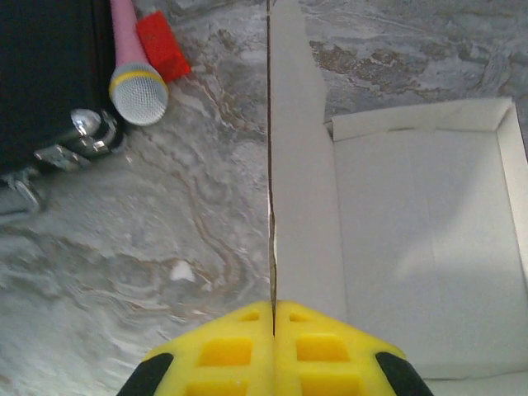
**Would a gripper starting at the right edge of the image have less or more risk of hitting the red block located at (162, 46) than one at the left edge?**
less

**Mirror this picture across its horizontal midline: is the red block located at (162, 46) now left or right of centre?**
left

